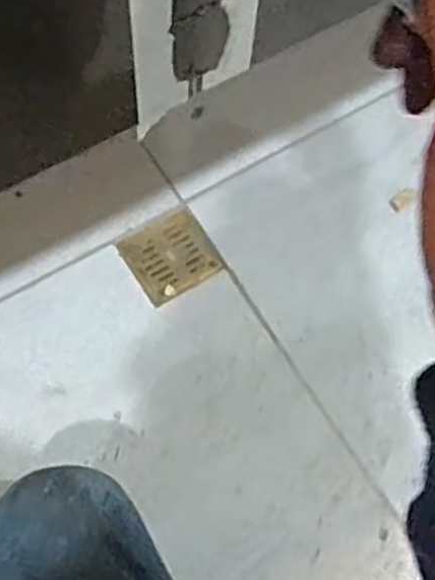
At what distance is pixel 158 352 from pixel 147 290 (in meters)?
0.08

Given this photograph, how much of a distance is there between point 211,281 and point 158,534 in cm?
30.8

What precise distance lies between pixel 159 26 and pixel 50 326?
693 millimetres

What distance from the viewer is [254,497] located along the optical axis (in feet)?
2.87

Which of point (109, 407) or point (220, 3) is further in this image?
point (109, 407)

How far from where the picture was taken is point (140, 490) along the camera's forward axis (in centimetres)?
86.6

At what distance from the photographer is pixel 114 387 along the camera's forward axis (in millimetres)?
915

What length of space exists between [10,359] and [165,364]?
0.18 metres

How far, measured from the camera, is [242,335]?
3.096 ft

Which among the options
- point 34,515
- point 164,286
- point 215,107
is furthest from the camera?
point 215,107

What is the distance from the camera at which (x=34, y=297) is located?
0.96 meters

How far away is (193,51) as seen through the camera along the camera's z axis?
0.31 m

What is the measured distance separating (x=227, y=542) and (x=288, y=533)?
6.8cm

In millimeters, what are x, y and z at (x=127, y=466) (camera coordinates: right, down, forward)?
(-102, 199, 877)

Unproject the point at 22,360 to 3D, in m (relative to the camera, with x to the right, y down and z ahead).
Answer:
(-0.233, 0.084, 0.921)

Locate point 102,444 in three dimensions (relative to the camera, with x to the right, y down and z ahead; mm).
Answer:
(-132, 176, 884)

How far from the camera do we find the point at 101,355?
0.93m

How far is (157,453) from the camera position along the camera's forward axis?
88.5cm

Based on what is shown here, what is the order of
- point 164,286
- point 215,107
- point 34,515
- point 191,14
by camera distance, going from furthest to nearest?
point 215,107 → point 164,286 → point 34,515 → point 191,14

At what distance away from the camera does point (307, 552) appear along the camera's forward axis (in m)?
0.85

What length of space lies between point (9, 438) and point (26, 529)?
284 millimetres

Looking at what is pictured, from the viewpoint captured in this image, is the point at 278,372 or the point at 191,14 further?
the point at 278,372
